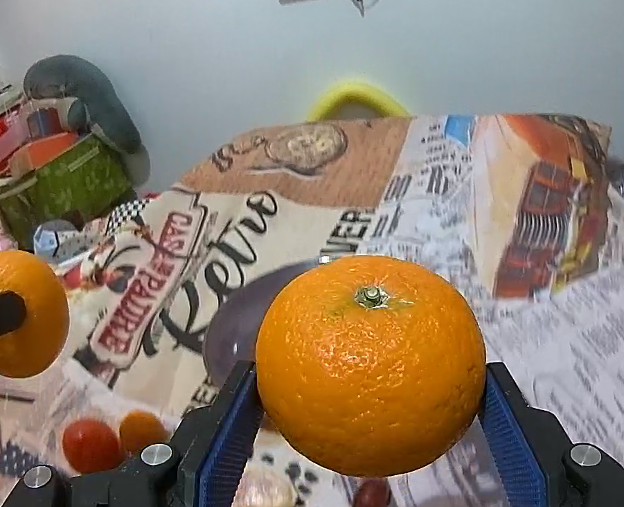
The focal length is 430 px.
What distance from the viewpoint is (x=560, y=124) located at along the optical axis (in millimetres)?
556

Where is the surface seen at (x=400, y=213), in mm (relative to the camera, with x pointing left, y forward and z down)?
(-105, 502, -48)

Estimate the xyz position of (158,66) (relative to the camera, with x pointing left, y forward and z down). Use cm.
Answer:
(60.3, 146.2, -71.1)

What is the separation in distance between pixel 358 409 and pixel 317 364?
0.01m

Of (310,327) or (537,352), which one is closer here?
(310,327)

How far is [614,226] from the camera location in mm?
397

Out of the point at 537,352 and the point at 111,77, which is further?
the point at 111,77

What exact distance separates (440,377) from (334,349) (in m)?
0.03

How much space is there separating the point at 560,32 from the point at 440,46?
40.0cm

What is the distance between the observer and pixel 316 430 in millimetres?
92

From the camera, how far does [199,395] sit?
0.34 meters

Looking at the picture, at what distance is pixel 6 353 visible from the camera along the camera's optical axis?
17.2 centimetres

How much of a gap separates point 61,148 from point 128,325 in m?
1.33

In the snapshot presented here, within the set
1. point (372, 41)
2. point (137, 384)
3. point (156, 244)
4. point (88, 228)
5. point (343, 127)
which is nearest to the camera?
point (137, 384)

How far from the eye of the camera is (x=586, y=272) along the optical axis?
34.7 centimetres

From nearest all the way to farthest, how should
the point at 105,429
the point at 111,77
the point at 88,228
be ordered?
the point at 105,429
the point at 88,228
the point at 111,77

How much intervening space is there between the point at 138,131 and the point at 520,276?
159.3 centimetres

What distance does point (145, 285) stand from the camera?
0.48 m

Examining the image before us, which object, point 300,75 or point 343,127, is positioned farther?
point 300,75

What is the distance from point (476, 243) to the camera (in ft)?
1.37

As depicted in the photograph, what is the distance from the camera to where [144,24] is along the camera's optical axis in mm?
1374

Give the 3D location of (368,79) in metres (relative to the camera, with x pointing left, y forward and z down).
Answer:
(-0.173, 1.329, -0.577)

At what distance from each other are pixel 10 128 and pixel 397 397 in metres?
1.83
